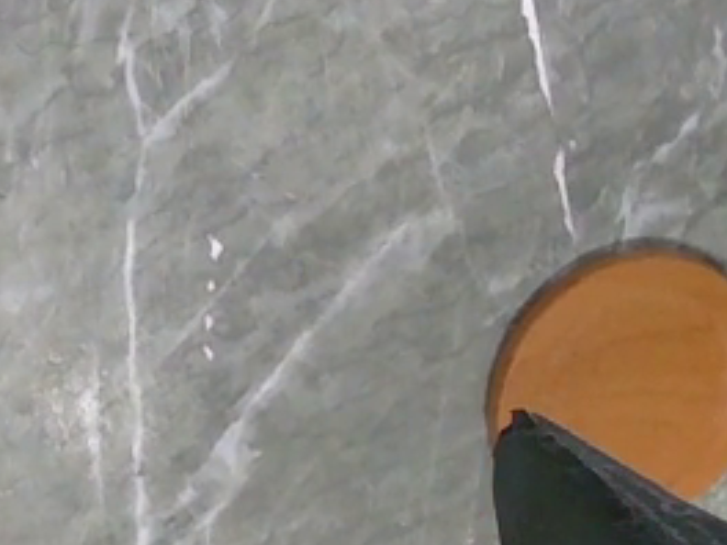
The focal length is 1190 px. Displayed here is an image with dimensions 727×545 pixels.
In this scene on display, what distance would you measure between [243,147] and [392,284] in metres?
0.060

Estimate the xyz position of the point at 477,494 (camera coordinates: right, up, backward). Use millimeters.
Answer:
(34, -68, -372)

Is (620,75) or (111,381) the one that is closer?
(111,381)

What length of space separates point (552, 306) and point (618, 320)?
0.023 metres

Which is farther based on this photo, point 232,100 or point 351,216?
point 351,216

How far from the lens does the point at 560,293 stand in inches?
13.94

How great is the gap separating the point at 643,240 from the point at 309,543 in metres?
0.134

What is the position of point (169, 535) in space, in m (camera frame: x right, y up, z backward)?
(-0.057, -0.077, -0.342)

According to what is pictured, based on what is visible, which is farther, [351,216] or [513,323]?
[513,323]

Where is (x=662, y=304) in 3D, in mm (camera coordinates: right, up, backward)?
(87, -9, -365)

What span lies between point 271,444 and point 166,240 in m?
0.070

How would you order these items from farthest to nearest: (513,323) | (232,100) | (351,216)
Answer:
1. (513,323)
2. (351,216)
3. (232,100)

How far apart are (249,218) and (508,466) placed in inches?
7.34

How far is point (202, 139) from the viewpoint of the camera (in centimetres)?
31.0

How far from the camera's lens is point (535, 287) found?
1.169 ft

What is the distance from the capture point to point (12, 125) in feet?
0.961

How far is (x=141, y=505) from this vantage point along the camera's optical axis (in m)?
0.336

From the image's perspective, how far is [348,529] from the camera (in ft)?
1.184

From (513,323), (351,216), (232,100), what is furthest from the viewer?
(513,323)

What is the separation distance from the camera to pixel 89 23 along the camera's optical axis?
0.959ft

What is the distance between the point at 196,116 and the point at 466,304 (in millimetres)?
98

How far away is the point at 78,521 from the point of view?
331mm

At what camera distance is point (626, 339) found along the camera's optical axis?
1.199 feet
